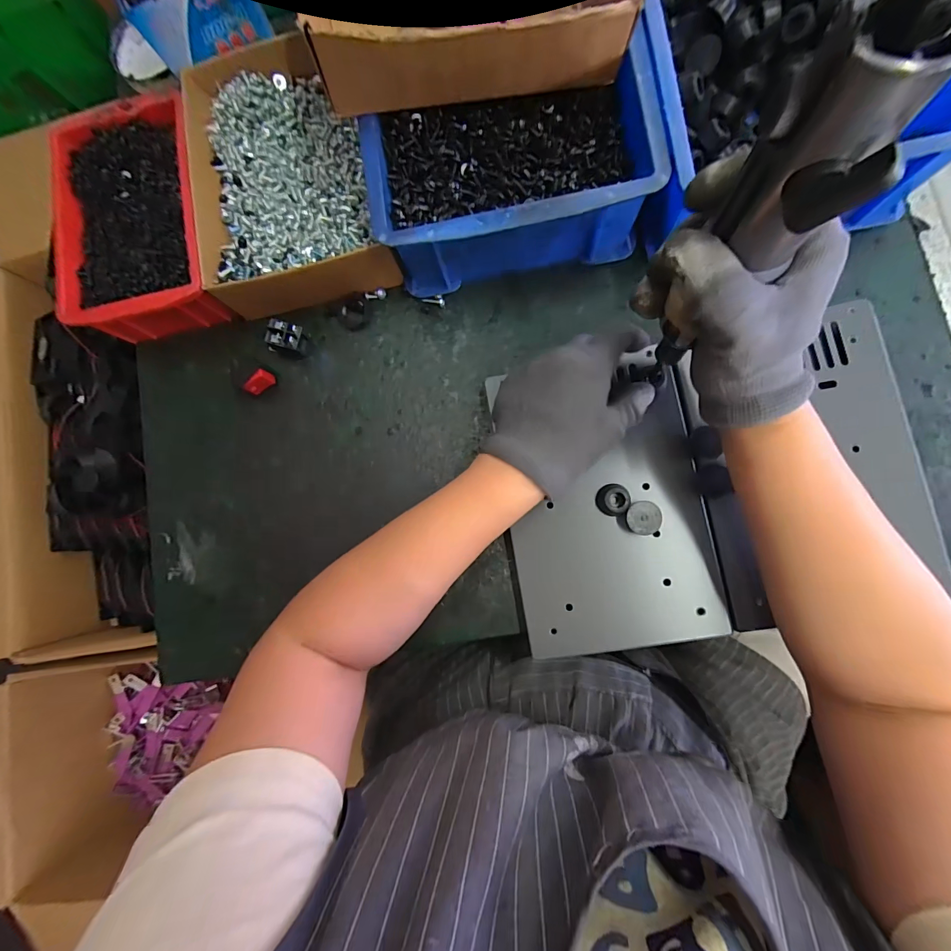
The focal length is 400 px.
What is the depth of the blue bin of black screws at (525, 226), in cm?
32.3
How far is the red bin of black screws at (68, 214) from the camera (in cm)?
37.1
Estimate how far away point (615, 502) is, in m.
0.303
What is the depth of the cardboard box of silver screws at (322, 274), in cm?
36.4
